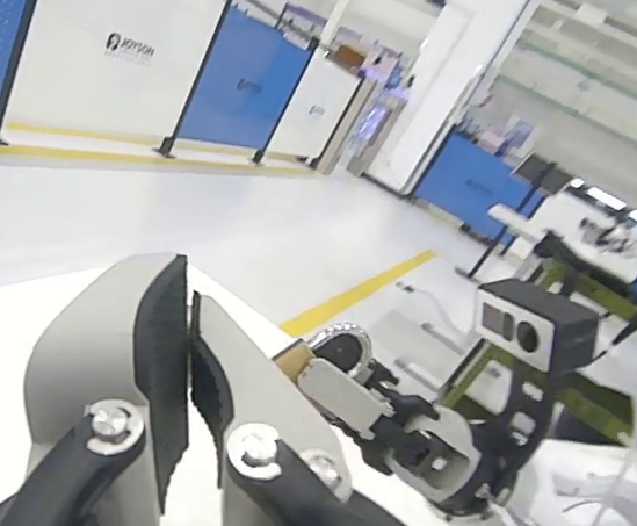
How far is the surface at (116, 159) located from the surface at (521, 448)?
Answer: 9.7 feet.
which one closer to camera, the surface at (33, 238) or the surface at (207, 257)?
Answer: The surface at (33, 238).
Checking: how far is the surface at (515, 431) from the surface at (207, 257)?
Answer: 7.6 feet.
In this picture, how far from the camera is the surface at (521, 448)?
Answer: 1.2 feet.
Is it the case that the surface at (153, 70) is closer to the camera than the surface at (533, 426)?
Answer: No.
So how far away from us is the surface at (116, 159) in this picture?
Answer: 9.7 feet.
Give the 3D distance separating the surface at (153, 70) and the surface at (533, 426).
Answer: 10.8 feet.
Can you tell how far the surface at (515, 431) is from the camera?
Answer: 1.2 feet.
